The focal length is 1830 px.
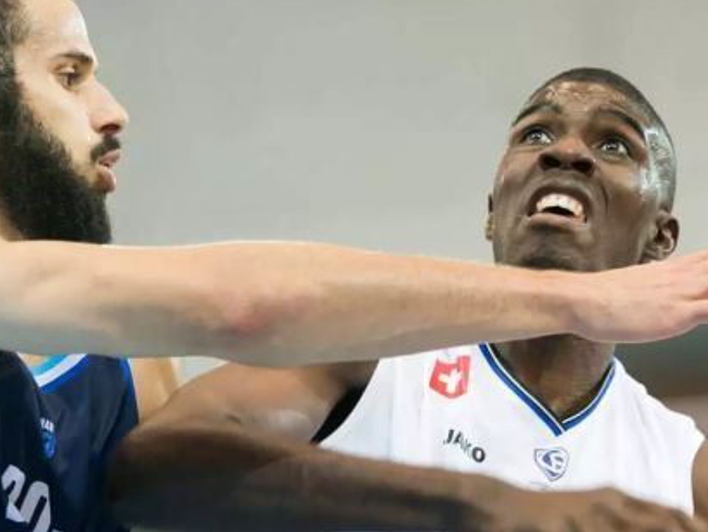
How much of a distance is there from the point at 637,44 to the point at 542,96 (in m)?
4.62

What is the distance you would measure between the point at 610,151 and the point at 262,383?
99 cm

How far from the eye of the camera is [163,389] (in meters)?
3.78

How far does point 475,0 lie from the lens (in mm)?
8704

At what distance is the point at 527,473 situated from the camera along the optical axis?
3.77 metres

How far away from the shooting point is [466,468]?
374cm

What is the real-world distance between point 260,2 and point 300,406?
18.2 ft

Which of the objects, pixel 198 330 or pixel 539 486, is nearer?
pixel 198 330

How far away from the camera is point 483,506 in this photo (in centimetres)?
292

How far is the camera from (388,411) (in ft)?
12.3

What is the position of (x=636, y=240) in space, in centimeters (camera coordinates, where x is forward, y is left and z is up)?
(401, -61, 6)

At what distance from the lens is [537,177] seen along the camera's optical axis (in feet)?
12.8

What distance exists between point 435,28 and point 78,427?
5.58 m

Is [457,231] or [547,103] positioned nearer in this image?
[547,103]

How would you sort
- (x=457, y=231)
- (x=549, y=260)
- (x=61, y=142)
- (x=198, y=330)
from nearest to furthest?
(x=198, y=330), (x=61, y=142), (x=549, y=260), (x=457, y=231)

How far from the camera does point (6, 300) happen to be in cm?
270

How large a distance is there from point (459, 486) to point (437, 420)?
0.82 meters

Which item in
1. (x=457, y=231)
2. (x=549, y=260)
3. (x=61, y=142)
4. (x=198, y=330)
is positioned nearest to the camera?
(x=198, y=330)

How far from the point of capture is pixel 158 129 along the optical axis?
880cm

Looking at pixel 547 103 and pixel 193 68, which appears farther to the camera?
pixel 193 68

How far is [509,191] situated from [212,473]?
42.9 inches

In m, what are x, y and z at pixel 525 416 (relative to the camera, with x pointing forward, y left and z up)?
(3.88, -0.36, -0.32)

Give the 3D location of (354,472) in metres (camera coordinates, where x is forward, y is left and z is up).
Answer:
(3.10, 0.00, -0.35)
